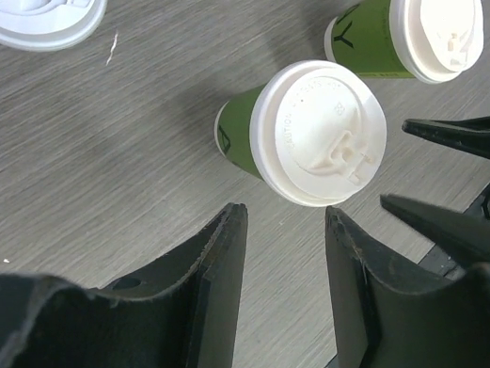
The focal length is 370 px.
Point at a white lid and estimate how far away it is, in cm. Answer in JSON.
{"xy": [438, 3], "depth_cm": 26.0}
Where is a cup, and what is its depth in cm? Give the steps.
Position in the image: (307, 131)
Edges: (268, 185), (346, 69)
Span in the image = √((346 − 268)² + (185 − 69)²) = 140 px
Actual span ≈ 8.3 cm
Depth = focal length × actual span / span in the image = 370 × 8.3 / 140 = 21.9 cm
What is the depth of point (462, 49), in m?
0.28
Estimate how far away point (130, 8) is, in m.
0.26
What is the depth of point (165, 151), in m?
0.29
